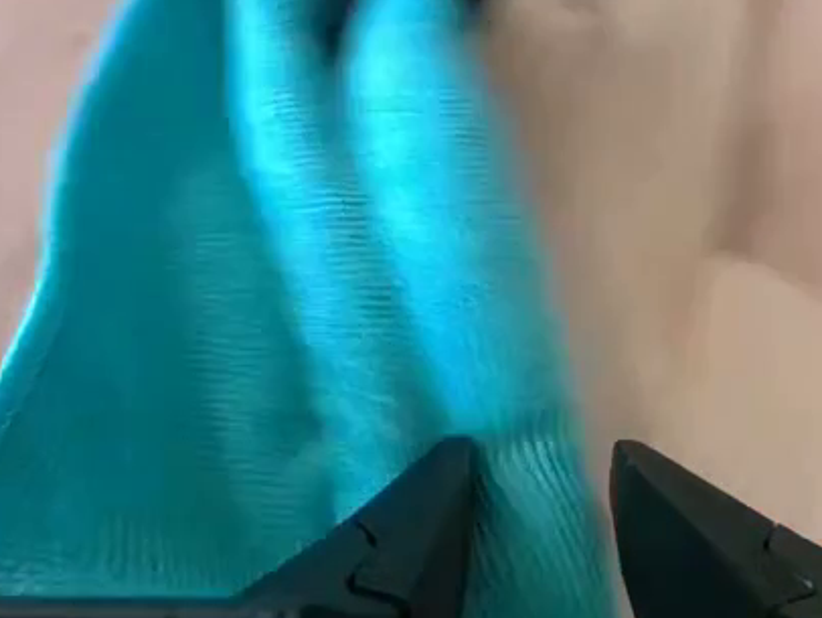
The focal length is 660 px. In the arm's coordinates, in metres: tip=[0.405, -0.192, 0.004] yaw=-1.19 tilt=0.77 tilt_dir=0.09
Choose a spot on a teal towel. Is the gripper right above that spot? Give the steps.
Teal towel: pixel (288, 323)
Spot straight below the gripper: (551, 474)
Error right in the image ≈ -0.046 m
Error up in the image ≈ 0.028 m
Image right, in the arm's axes = (cos(yaw), sin(yaw)) = (cos(-1.19), sin(-1.19)) = (0.372, -0.928)
Image up, in the arm's axes = (-sin(yaw), cos(yaw)) = (0.928, 0.372)
Move = error right × image right + error up × image up = -0.046 × (0.372, -0.928) + 0.028 × (0.928, 0.372) = (0.009, 0.053) m
New position = tip + move = (0.405, -0.192) + (0.009, 0.053) = (0.414, -0.139) m
Length of the move = √(0.009² + 0.053²) = 0.054 m
Lined up (within 0.02 m)? 0.054 ≥ 0.02, so no
